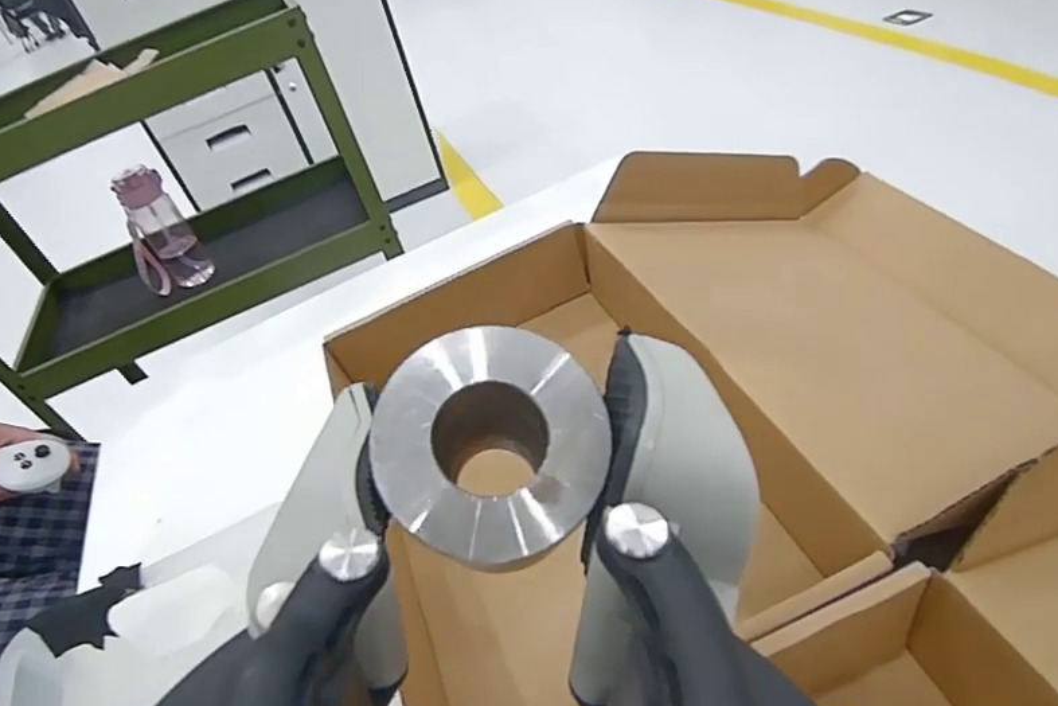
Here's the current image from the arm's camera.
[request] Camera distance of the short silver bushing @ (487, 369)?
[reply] about 11.0 cm
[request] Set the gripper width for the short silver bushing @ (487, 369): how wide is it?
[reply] about 4.0 cm
